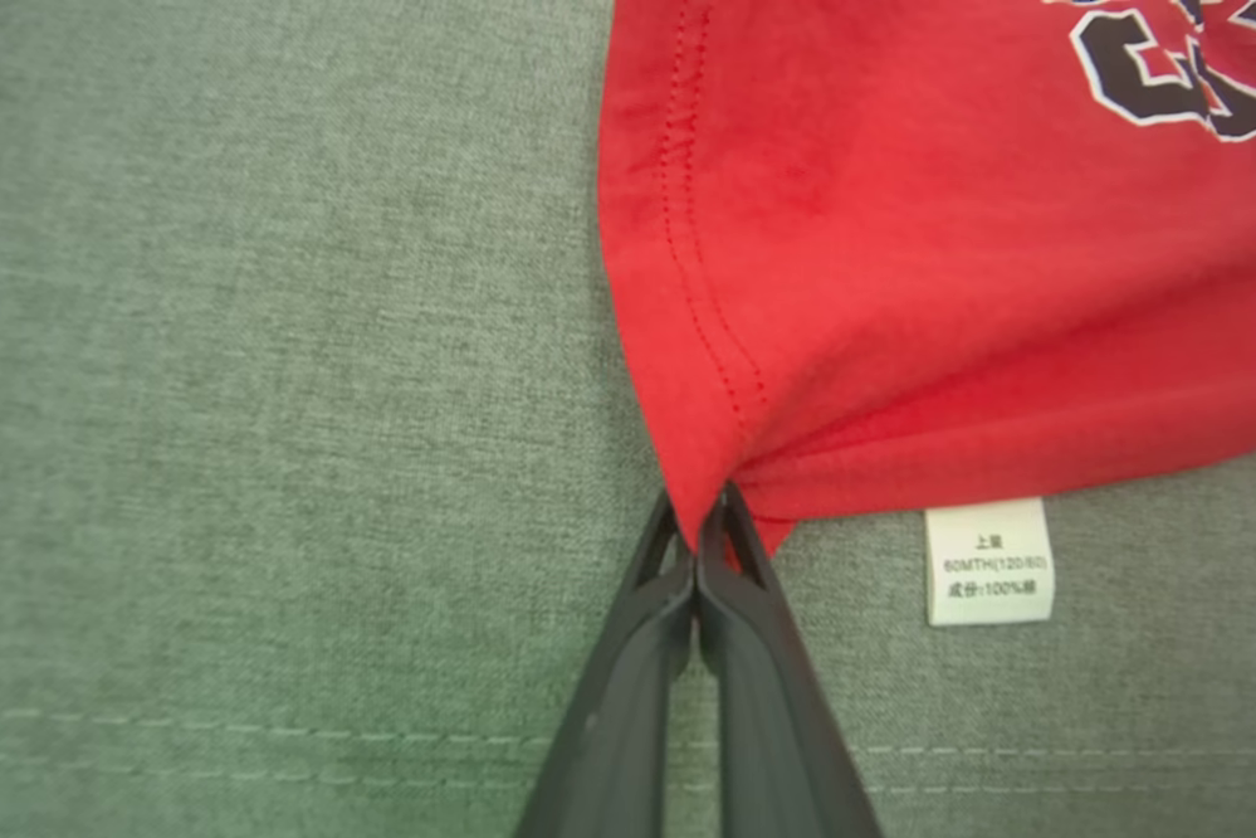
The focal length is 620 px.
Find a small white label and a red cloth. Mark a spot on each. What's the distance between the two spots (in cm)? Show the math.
Small white label: pixel (992, 568), depth ≈ 11.2 cm
Red cloth: pixel (1020, 256), depth ≈ 12.7 cm
Gap in the image plane ≈ 6.3 cm
Depth gap = 12.7 - 11.2 = 1.5 cm
Straight-line distance = sqrt(gap in the image plane^2 + depth gap^2) = sqrt(6.3^2 + 1.5^2) = 6.5 cm
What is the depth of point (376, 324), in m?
0.102
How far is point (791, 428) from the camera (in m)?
0.108
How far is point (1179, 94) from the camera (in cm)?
15.3
